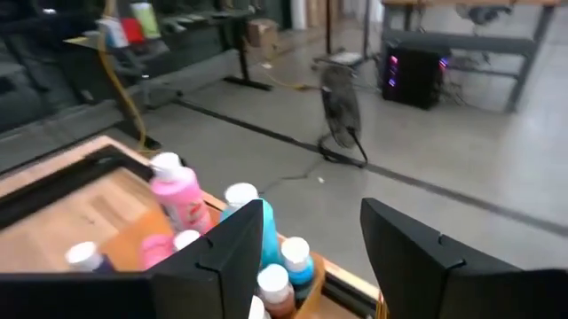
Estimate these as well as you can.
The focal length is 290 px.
Looking down the gripper's axis, the fingertips are behind the pink bottle seen at (174,185) by 18.8 cm.
Lining my fingers up with the pink bottle seen at (174,185) takes a sideways move of 13.7 cm left.
